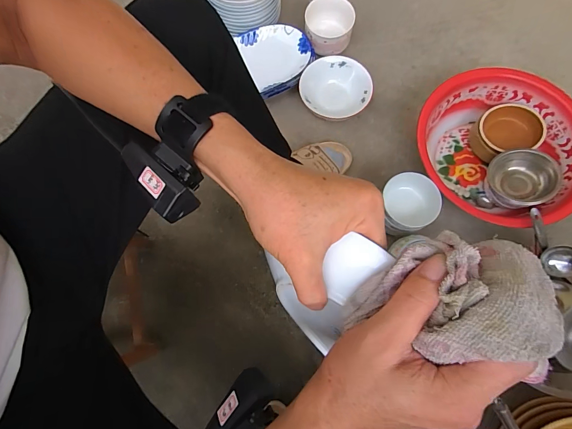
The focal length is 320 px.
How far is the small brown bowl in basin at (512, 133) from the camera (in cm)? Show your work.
Endpoints: (468, 142), (543, 119)
Physical size ≈ 18.8 cm
Size in pixels = √((543 − 468)² + (142 − 119)²) = 78 px
Distance = focal length × physical size / size in pixels = 320 × 18.8 / 78 = 77.1 cm
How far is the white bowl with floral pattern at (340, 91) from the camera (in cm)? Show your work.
Endpoints: (298, 88), (373, 88)
Physical size ≈ 19.2 cm
Size in pixels = 373 − 298 = 75 px
Distance = focal length × physical size / size in pixels = 320 × 19.2 / 75 = 81.9 cm
